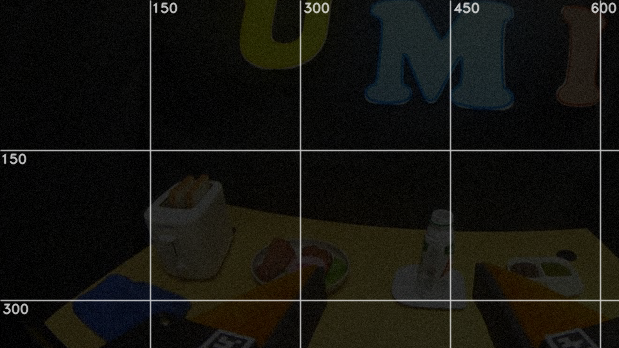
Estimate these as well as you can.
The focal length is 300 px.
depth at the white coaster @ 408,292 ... 52 centimeters
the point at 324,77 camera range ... 71 centimeters
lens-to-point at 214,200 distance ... 60 centimeters
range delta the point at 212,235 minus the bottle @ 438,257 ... 12 centimeters
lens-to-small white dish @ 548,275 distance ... 45 centimeters
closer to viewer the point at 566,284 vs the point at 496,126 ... the point at 566,284
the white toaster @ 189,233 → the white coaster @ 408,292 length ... 42 centimeters
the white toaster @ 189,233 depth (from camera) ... 51 centimeters
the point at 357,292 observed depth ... 54 centimeters
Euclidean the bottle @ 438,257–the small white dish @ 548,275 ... 29 centimeters
